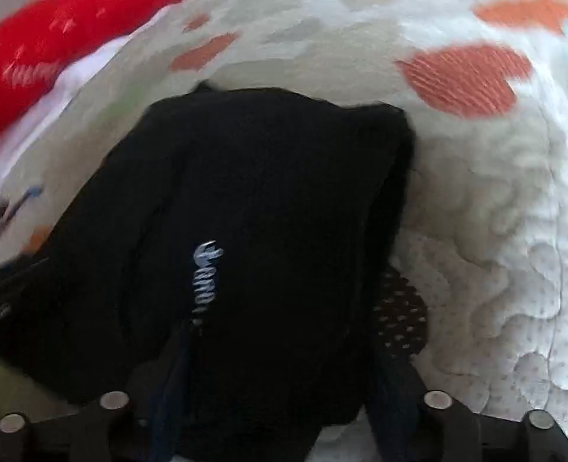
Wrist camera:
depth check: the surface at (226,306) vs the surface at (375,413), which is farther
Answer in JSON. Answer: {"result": "surface at (226,306)"}
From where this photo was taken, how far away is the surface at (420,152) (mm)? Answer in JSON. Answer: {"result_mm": 172}
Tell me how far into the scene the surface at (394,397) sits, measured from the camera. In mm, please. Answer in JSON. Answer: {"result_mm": 80}
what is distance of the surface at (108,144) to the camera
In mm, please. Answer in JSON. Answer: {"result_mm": 324}
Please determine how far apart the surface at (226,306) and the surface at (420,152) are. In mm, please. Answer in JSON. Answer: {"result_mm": 121}
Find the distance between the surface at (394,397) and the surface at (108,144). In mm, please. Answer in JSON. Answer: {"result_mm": 341}
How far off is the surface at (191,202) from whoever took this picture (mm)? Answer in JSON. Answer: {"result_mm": 149}
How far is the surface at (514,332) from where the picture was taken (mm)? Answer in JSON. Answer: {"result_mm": 107}
